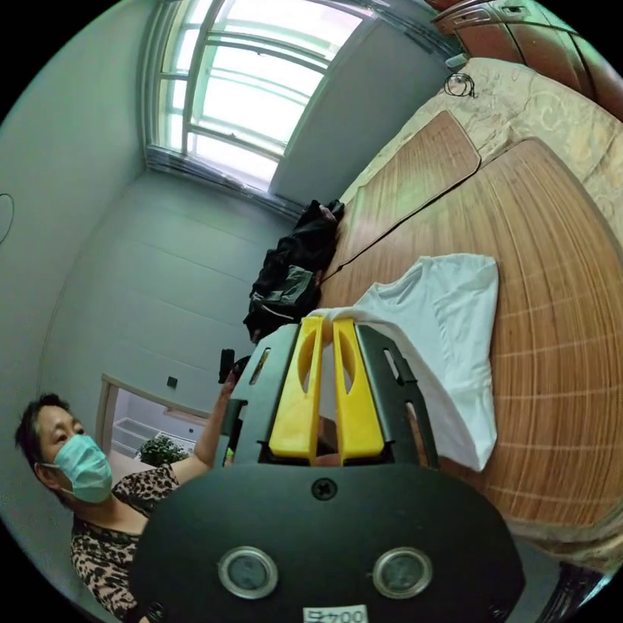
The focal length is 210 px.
(1) What's the distance from my viewpoint to the t-shirt at pixel (452, 322)? Use cm. No need to be exact. Tell me briefly.
Solution: I'd say 42 centimetres.
(2) The surface at (402, 171) — depth? Use cm. No need to be exact. Tell me briefly.
Solution: I'd say 91 centimetres.
(3) Find the depth of the surface at (193, 163). Use cm. No need to be exact. Tell me briefly.
Solution: Approximately 250 centimetres.
